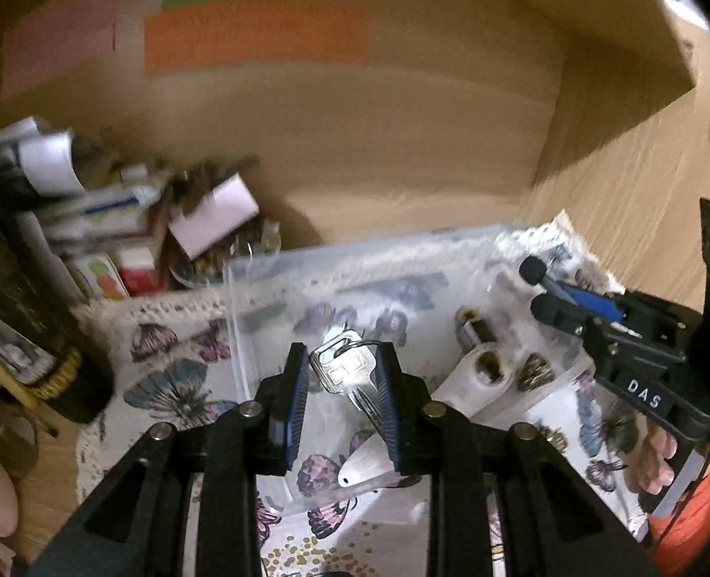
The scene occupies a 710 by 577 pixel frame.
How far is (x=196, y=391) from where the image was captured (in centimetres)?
19.1

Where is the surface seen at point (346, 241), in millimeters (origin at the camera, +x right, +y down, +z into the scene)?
(-11, -59, 380)

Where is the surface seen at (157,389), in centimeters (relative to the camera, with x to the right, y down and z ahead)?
(-14.5, 7.7, 18.1)

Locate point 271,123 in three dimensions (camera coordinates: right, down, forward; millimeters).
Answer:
(-78, -156, 247)

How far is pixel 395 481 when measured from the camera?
17.0cm

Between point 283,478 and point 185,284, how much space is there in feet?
0.550

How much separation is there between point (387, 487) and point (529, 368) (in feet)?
0.496

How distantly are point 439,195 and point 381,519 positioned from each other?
0.369 meters

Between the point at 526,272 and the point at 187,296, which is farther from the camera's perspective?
the point at 187,296

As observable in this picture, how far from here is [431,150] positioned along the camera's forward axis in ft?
1.079

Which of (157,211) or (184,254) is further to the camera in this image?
(184,254)

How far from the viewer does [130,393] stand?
0.171m

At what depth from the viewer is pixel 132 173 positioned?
0.591ft

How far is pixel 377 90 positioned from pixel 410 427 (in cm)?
29.9

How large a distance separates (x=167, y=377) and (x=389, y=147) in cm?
31.2

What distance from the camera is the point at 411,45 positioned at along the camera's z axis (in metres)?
0.229

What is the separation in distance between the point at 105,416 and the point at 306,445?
158mm

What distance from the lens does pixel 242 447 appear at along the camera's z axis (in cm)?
6.4

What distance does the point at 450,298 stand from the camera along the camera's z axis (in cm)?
30.2

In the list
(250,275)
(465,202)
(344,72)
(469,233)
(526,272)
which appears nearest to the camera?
(526,272)

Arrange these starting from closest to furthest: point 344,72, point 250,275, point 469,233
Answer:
point 250,275 → point 344,72 → point 469,233

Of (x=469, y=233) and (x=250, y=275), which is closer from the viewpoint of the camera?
(x=250, y=275)

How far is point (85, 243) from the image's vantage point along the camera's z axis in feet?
0.452
